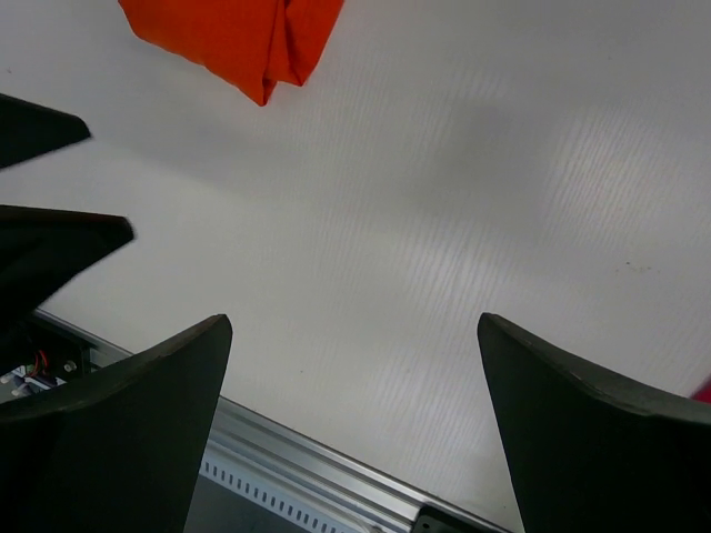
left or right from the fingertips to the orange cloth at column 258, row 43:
Left
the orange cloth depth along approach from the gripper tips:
21.3cm
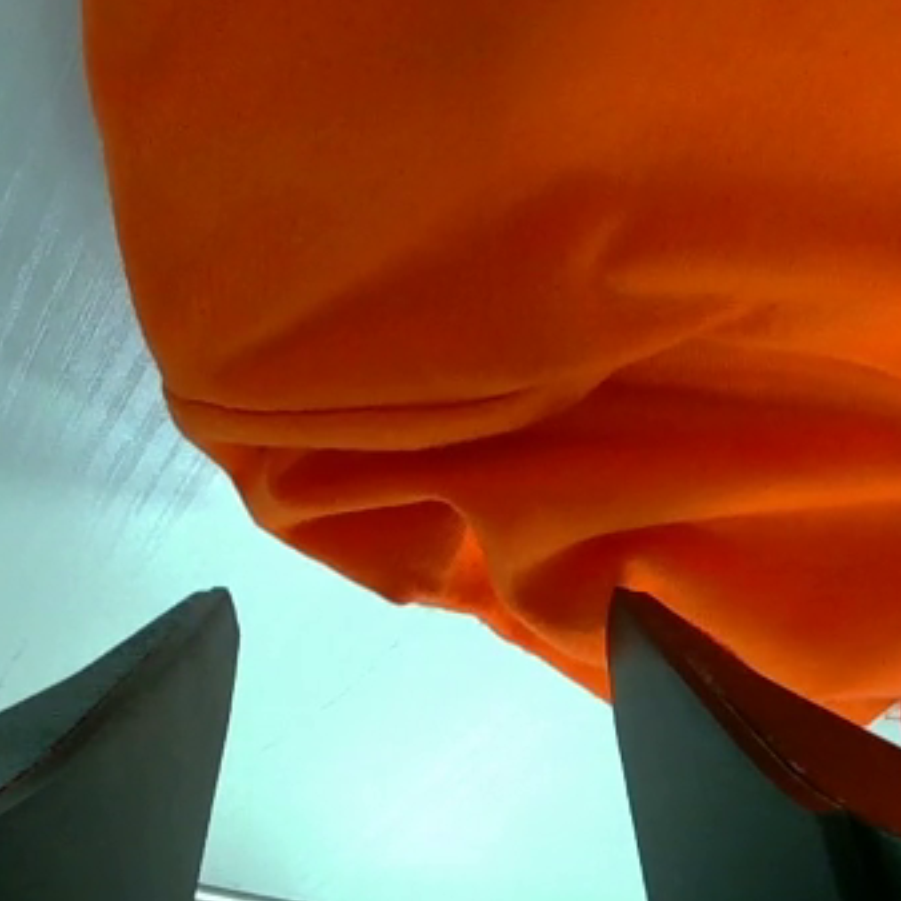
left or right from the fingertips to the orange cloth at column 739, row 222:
Right
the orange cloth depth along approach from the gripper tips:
2.2cm
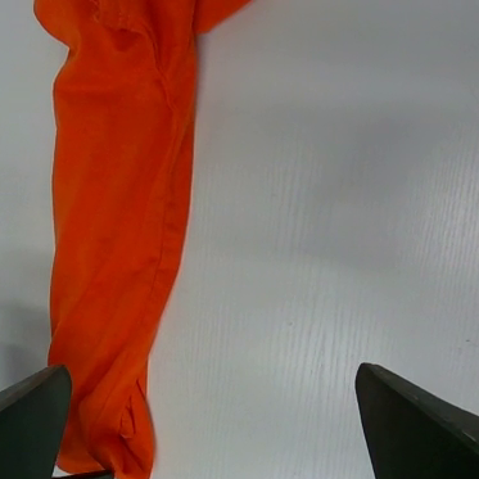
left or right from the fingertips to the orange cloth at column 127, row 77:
Left
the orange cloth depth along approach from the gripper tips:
28.0cm
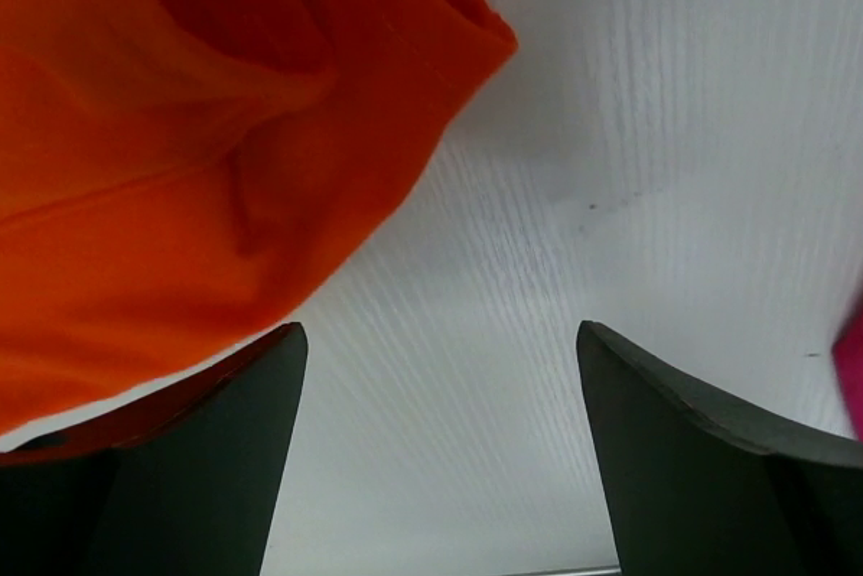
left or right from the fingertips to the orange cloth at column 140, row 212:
Left
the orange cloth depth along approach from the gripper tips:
3.1cm
